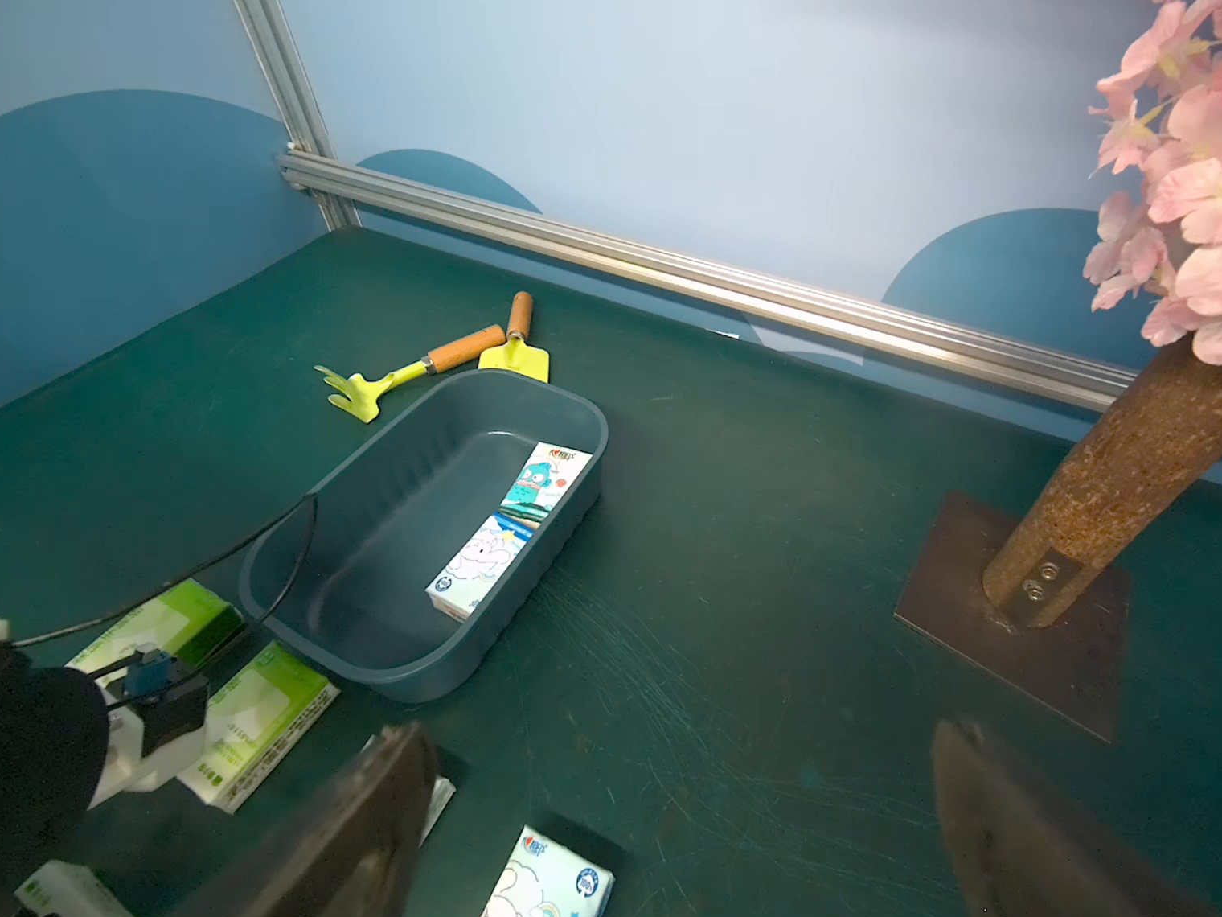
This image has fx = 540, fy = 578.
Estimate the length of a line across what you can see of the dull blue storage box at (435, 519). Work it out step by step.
True size ≈ 25.4 cm
Edges: (329, 671), (535, 379)
Apparent size = √((535 − 329)² + (671 − 379)²) = 357 px
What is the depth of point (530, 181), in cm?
65.8
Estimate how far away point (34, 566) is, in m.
0.411
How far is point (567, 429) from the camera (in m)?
0.478
